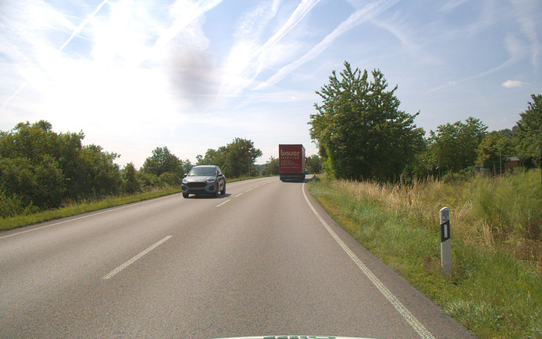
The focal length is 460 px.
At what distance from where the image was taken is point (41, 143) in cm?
2647

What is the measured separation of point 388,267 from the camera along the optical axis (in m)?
7.11

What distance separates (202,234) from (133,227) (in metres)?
2.36

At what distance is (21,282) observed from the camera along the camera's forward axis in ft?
20.1

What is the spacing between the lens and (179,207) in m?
17.5

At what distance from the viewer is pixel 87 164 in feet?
88.4

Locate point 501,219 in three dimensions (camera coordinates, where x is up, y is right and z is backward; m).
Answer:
(-1.12, 5.04, -10.16)

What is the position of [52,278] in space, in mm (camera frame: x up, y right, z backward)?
(-1454, -3041, -6205)

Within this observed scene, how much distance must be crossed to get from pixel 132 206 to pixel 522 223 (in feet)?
47.8

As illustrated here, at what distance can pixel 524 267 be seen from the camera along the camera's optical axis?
6.66m

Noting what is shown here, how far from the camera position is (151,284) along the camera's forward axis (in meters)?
6.00

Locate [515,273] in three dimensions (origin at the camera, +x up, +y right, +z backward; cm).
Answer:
(-137, 324, -615)

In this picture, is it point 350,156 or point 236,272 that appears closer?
point 236,272

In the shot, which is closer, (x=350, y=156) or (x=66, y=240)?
(x=66, y=240)

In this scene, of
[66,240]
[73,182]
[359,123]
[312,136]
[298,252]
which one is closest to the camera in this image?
[298,252]

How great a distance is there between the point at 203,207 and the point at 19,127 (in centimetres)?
1939

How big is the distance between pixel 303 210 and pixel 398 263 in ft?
29.7

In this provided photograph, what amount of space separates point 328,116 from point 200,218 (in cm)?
2433

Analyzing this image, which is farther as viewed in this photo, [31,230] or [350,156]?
[350,156]

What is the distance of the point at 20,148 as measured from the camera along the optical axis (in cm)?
2657

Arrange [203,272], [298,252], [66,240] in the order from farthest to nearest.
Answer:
1. [66,240]
2. [298,252]
3. [203,272]

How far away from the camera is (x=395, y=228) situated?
10.1m

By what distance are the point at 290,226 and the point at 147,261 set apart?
522 centimetres
